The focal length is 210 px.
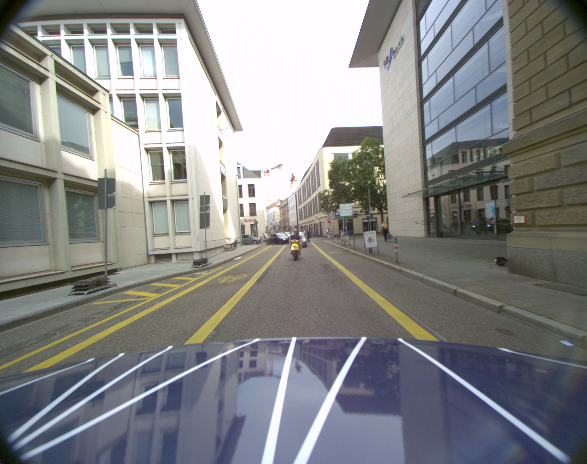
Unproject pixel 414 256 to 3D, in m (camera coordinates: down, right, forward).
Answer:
(1.04, 5.54, 9.55)

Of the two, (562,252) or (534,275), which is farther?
(534,275)

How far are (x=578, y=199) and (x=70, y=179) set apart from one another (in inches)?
586

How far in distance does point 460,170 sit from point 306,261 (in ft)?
39.1

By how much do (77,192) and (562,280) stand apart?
15421 mm

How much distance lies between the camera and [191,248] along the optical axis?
41.1 ft

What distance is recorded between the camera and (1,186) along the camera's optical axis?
673cm

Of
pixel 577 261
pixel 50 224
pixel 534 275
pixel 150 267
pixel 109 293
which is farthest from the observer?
pixel 150 267

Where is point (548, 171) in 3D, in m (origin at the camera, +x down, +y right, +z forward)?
(-1.32, 5.36, 4.36)

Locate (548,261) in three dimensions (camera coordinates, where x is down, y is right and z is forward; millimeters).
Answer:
(581, 5428, 4403)

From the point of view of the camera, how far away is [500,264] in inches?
230

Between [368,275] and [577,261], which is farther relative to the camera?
[368,275]

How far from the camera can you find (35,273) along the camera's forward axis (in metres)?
7.08

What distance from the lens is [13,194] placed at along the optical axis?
23.1 ft

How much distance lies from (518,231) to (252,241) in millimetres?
29813

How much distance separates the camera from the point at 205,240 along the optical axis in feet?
45.1

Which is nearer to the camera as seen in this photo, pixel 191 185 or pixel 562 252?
pixel 562 252

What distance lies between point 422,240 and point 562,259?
40.3ft

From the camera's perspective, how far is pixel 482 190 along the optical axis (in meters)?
39.1

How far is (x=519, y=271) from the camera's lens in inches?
197

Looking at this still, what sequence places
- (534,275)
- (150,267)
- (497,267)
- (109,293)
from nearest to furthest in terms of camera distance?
(534,275), (497,267), (109,293), (150,267)

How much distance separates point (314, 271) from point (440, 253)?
20.3 ft

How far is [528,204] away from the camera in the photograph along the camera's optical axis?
15.7ft
